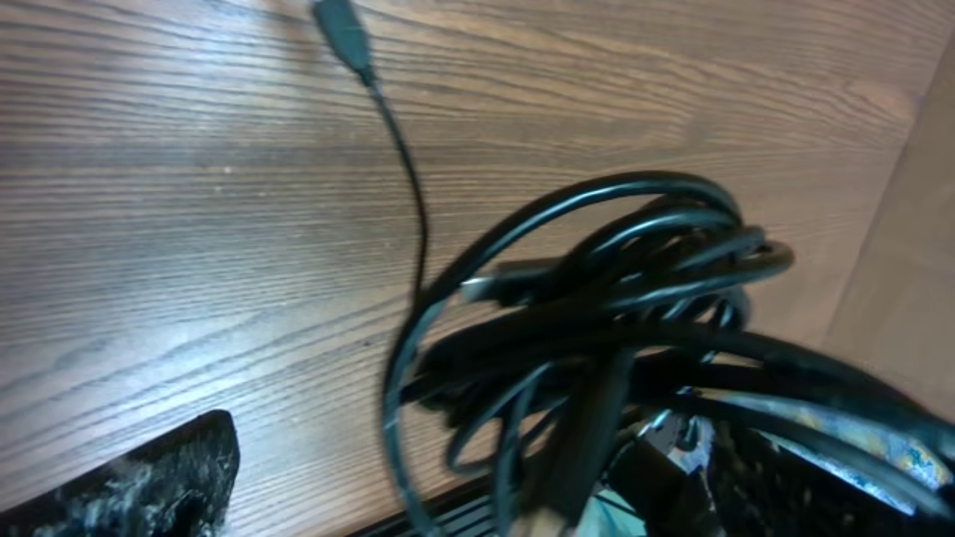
Is moving up or moving down in the wrist cam view what aims the gripper at the black plug located at (339,27)? Return JSON.
Answer:
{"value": "up"}
After going 0.1 meters forward, am I still short of the black plug located at (339,27)? Return JSON.
Answer:
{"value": true}
The black plug located at (339,27), relative to the gripper: left side or right side? Return JSON.
Answer:
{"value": "left"}
